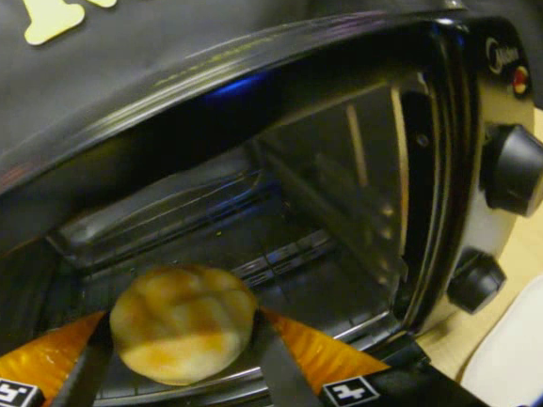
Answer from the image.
(1) I need to know: is the surface at (155, 160) nearer the camera than the round golden bun at (183, 305) is? (Y/N)
Solution: Y
(2) The surface at (196, 318): less than 7 cm from camera? (Y/N)
Solution: N
(3) Depth-wise, which is further back, the surface at (24, 50) or the surface at (328, 349)?
Solution: surface at (24, 50)
(4) How much distance separates the camera from the surface at (373, 336) (cm)? Leave out the unit.
Solution: 17.2
(5) The surface at (412, 291) and the surface at (277, 337): which is further from the camera?
Solution: surface at (412, 291)
(6) Find the distance between the surface at (328, 349) and the round golden bun at (183, 305). I need it in cm. Leave out the unit.
Solution: 6.5
